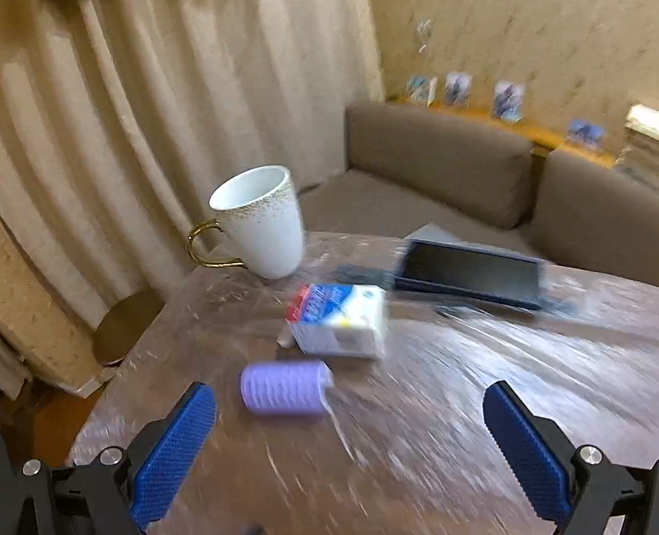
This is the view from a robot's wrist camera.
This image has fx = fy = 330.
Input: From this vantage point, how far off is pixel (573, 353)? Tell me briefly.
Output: Depth: 23.7 cm.
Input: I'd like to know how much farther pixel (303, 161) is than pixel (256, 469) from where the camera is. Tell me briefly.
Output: Something like 128.4 cm.
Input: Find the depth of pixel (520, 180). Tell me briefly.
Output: Somewhere near 95.2 cm.
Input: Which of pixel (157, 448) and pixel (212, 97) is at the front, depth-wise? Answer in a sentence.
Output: Pixel (157, 448) is closest.
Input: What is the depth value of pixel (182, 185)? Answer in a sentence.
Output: I'd say 119.8 cm.
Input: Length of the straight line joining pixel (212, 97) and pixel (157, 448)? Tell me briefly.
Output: Around 135.2 cm, point to point.
